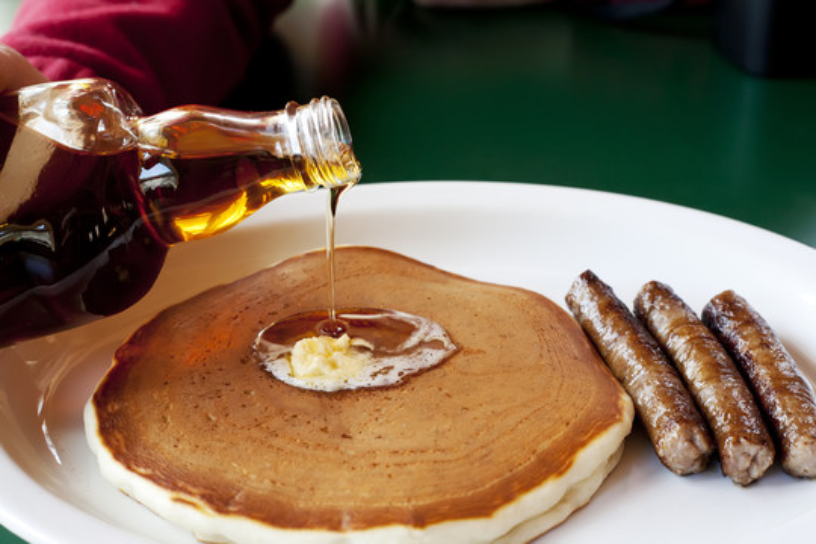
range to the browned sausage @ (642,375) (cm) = 44.1
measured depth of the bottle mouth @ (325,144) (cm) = 44.2
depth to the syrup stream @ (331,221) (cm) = 46.8
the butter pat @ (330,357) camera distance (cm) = 45.3
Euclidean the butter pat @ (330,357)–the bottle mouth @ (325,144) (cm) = 6.6
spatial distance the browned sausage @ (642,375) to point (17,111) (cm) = 20.4
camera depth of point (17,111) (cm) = 43.8
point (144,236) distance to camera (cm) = 45.4
